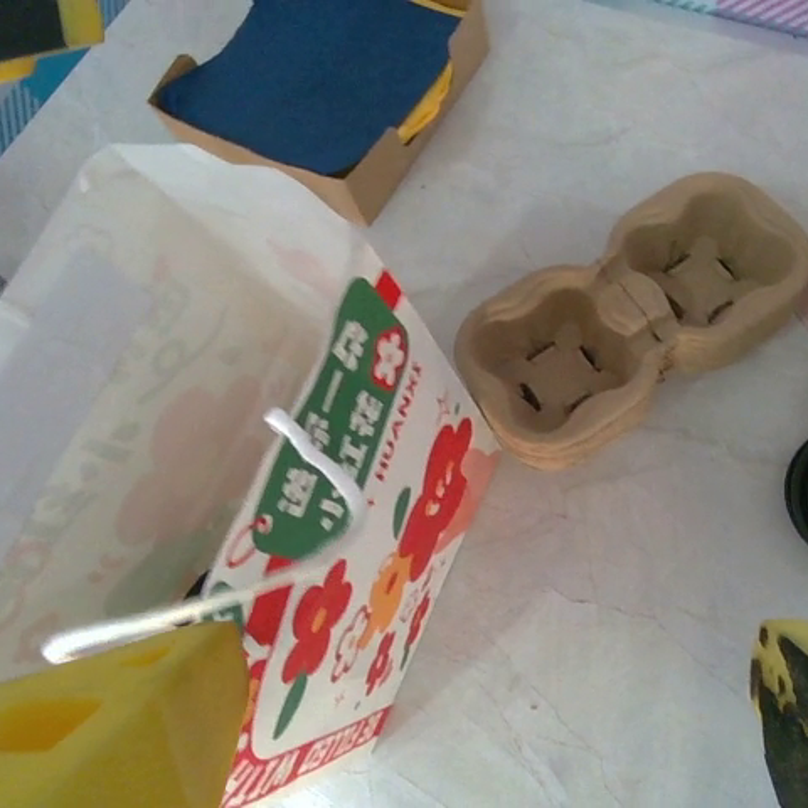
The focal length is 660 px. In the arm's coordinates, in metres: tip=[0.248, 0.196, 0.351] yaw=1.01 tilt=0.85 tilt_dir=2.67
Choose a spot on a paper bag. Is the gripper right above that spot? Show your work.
Paper bag: pixel (189, 295)
Where the gripper would land: (555, 668)
Gap right in the picture: about -0.149 m
Gap up in the picture: about 0.154 m
Picture right, in the arm's axes = (cos(yaw), sin(yaw)) = (cos(1.01), sin(1.01)) = (0.532, 0.847)
Picture up, in the arm's axes = (-sin(yaw), cos(yaw)) = (-0.847, 0.532)
Move = gap right * picture right + gap up * picture up = -0.149 * (0.532, 0.847) + 0.154 * (-0.847, 0.532) = (-0.210, -0.044) m
New position = tip + move = (0.248, 0.196) + (-0.210, -0.044) = (0.038, 0.152) m
Distance to move = sqrt((-0.210)^2 + (-0.044)^2) = 0.215 m
Lined up (within 0.02 m)? 0.215 >= 0.02, so no
